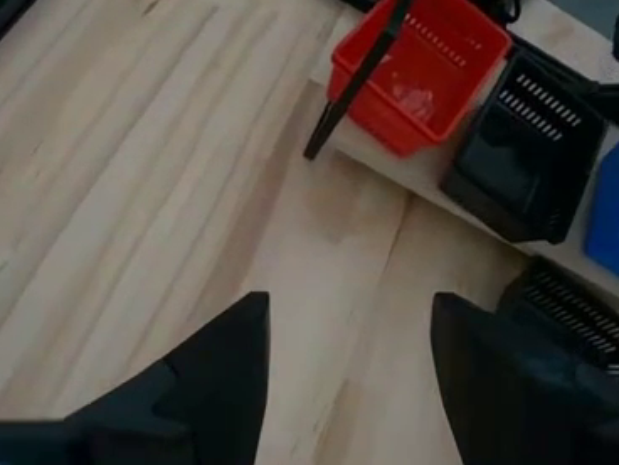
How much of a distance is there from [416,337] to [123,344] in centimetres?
24.9

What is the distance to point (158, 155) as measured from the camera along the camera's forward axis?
0.468m

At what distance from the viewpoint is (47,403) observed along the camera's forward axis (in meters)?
0.381

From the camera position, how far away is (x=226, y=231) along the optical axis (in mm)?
466

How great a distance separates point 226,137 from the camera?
496mm

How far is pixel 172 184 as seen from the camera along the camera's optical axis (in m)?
0.464

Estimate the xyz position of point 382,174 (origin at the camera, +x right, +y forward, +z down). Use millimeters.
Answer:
(66, 496, -53)

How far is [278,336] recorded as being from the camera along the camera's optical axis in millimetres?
450

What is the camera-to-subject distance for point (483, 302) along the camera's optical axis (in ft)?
1.723

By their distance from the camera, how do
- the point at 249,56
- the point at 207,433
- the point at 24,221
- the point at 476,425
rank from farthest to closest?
the point at 249,56 > the point at 24,221 > the point at 476,425 > the point at 207,433

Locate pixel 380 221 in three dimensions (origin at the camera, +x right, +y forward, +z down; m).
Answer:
(0.068, 0.519, -0.010)

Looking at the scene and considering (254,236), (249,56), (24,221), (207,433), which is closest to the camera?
(207,433)

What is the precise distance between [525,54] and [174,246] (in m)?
0.387

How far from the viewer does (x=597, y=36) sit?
721mm

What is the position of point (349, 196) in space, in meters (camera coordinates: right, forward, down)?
(0.037, 0.516, -0.034)

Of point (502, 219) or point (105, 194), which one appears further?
point (502, 219)

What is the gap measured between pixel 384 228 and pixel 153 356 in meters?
0.236

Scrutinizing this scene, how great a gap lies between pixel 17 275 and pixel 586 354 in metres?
0.521

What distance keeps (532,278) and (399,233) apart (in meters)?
0.131

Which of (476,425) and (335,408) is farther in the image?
(335,408)

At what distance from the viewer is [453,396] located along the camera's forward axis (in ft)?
0.310

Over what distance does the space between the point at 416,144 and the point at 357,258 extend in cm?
11.5

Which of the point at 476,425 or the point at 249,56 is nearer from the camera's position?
the point at 476,425
